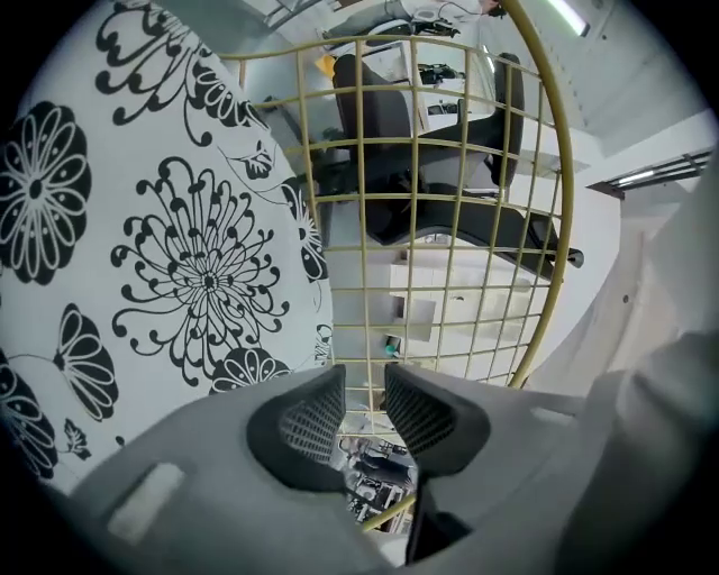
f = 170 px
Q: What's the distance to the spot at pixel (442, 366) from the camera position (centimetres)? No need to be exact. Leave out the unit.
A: 247
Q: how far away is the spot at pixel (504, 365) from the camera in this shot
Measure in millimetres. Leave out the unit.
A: 2062
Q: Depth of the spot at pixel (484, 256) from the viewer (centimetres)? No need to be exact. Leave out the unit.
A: 189
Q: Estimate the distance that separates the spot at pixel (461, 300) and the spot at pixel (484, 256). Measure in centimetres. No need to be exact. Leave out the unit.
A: 65
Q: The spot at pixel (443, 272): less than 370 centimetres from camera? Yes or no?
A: yes
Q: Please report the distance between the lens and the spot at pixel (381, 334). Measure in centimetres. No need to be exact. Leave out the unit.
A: 211
